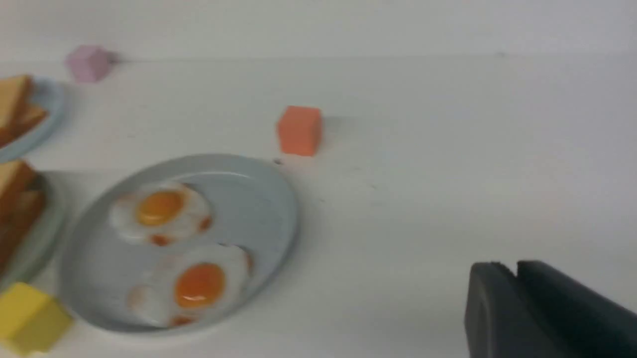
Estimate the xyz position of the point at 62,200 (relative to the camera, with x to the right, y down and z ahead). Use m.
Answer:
(-0.249, 0.012, 0.426)

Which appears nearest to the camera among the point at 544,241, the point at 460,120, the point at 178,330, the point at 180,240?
the point at 178,330

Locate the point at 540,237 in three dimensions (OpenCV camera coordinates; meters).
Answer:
(0.164, 0.039, 0.351)

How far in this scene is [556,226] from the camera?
35.8cm

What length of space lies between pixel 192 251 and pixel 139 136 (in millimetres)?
194

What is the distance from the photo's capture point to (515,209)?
37.4cm

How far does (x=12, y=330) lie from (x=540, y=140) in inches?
17.78

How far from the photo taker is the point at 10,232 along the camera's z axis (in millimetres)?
376

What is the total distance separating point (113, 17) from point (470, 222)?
1.682 feet

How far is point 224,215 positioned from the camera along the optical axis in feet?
1.29

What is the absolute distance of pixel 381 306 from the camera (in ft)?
1.05

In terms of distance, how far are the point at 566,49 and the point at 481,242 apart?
1.066 feet

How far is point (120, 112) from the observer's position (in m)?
0.53

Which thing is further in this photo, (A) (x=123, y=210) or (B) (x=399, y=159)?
(B) (x=399, y=159)

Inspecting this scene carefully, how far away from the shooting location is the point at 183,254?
1.178 feet

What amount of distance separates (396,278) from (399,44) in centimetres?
33.6

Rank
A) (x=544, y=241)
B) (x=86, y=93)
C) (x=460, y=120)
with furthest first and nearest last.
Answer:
(x=86, y=93) → (x=460, y=120) → (x=544, y=241)

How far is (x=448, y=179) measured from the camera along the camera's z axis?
40.7 centimetres

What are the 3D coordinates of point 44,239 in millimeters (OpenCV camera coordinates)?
(-243, 45, 388)

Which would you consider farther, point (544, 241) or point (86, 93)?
point (86, 93)

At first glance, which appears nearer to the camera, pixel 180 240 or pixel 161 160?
pixel 180 240

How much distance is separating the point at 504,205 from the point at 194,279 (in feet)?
0.84

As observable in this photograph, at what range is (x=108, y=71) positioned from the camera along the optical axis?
0.60 m
